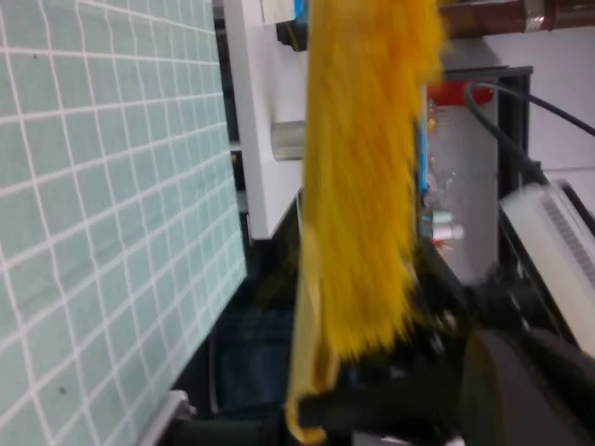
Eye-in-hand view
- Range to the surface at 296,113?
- 138.8 cm
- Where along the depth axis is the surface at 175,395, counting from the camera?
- 53.1 cm
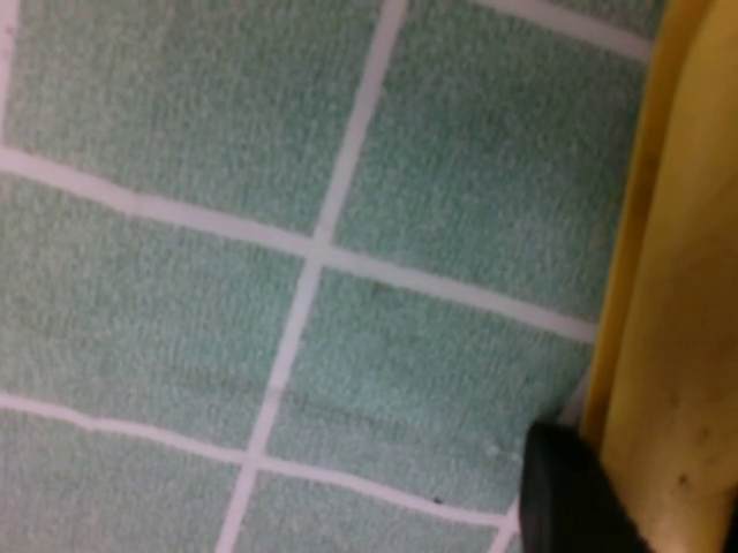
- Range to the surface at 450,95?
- 9.3 cm
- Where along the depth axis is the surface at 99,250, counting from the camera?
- 10.1 cm
